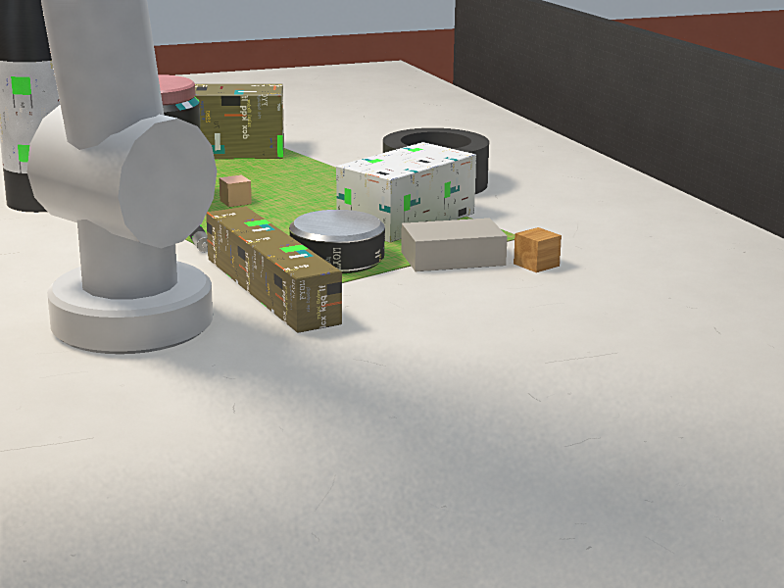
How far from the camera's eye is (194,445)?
82.0cm

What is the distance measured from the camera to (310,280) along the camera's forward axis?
98.1cm

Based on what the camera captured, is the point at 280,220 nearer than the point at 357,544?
No

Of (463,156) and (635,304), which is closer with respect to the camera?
(635,304)

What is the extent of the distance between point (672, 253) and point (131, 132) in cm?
52.6

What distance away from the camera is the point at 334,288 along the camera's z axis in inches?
39.14

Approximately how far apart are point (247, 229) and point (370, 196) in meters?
0.157

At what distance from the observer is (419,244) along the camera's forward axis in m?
1.116

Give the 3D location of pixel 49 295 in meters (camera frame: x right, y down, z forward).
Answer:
(-0.261, 0.001, 0.976)

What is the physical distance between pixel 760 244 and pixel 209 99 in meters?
0.627

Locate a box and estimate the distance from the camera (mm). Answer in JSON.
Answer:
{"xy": [275, 269], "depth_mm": 1008}

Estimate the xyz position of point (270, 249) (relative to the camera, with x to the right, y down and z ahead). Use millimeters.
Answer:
(-98, -36, 1038)

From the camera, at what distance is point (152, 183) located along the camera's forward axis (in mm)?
922

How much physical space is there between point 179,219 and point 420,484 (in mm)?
301

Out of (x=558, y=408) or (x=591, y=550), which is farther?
(x=558, y=408)

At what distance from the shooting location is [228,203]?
1296 millimetres

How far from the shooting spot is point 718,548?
712mm

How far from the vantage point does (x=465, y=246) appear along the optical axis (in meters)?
1.126

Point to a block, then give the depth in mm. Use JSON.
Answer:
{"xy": [454, 244], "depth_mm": 1123}
